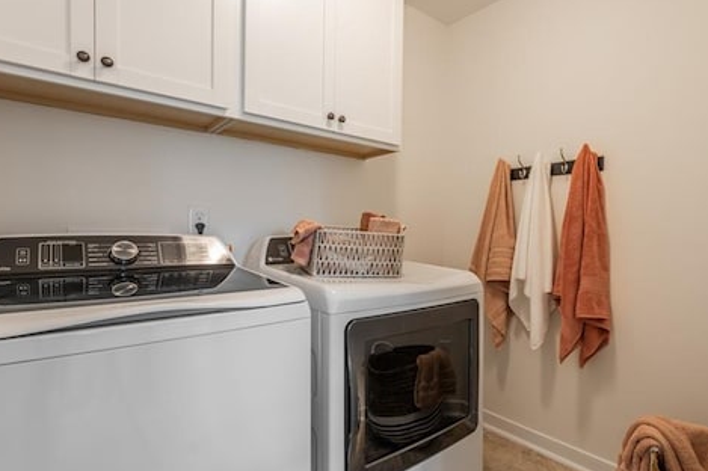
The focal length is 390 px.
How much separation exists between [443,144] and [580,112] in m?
0.88

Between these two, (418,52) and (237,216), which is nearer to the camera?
(237,216)

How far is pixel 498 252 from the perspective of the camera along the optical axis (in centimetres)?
205

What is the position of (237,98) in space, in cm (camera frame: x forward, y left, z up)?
(143, 40, 48)

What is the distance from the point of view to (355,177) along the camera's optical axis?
213 centimetres

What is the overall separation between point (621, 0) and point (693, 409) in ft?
5.96

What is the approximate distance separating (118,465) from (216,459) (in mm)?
201

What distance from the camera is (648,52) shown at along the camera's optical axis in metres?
1.59

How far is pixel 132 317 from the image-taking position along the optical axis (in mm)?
886

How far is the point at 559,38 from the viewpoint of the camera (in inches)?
75.8

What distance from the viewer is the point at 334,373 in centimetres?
113

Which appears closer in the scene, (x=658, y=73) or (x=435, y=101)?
(x=658, y=73)

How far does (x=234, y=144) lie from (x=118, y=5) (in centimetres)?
63

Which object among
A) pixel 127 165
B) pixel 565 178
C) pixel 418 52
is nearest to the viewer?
pixel 127 165

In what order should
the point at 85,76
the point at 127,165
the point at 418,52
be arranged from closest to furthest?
1. the point at 85,76
2. the point at 127,165
3. the point at 418,52

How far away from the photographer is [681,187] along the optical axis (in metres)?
1.49

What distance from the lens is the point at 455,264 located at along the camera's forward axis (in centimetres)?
246

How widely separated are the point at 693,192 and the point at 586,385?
3.30 feet

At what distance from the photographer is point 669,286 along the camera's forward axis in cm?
153

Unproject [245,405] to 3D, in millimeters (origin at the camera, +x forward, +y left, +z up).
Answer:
(996, 263, -423)

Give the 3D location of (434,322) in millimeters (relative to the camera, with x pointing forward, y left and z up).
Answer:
(1303, -279, -297)

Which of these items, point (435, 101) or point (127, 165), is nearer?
point (127, 165)

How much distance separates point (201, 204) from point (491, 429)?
2021mm
